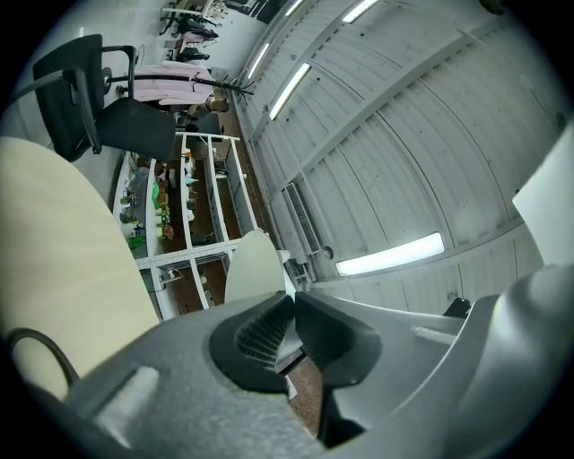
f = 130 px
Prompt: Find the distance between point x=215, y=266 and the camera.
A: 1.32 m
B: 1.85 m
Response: B

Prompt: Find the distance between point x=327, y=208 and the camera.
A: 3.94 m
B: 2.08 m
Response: B

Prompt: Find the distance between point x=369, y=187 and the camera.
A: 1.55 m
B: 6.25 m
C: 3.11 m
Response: A

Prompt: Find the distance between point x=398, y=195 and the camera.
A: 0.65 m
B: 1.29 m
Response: B

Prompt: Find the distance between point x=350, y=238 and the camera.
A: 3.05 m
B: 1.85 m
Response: B

